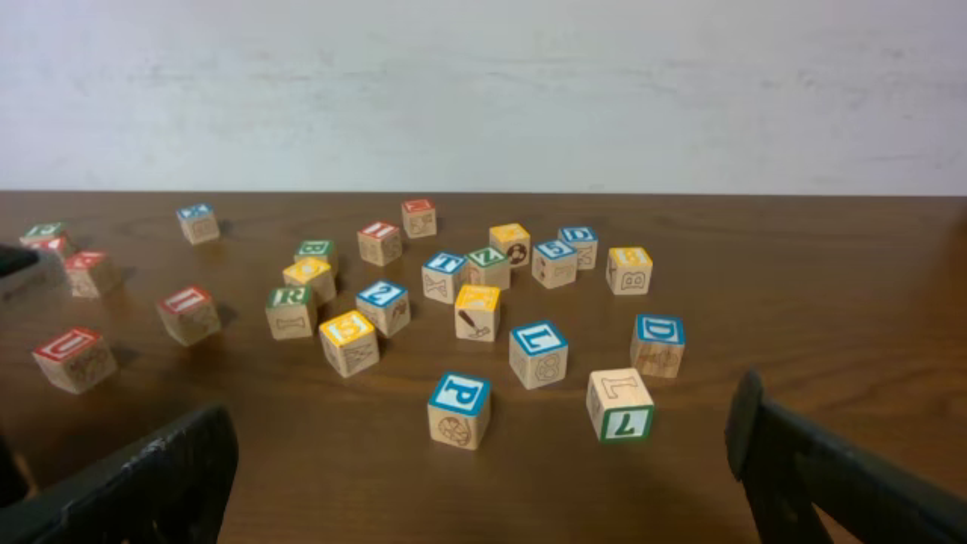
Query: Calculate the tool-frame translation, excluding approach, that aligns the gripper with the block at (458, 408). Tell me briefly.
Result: Shift 13 mm left and 117 mm down.
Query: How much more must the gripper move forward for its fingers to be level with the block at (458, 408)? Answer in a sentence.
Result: Moving straight along its axis, the tool tip reaches the level of the block at (458, 408) after 150 mm.
